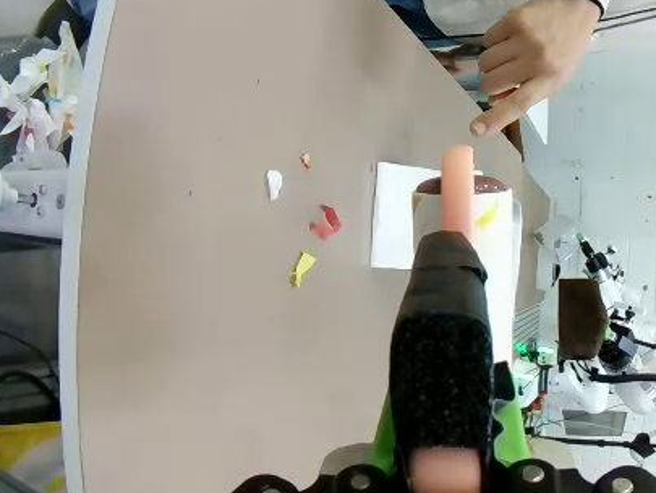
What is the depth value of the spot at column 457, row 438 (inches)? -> roughly 4.1 in
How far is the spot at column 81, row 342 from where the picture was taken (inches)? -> roughly 10.4 in
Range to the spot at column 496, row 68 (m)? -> roughly 0.454 m
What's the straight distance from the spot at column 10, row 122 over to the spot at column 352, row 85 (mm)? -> roughly 468 mm
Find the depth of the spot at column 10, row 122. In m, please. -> roughly 0.676 m
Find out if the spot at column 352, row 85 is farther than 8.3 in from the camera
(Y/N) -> Y
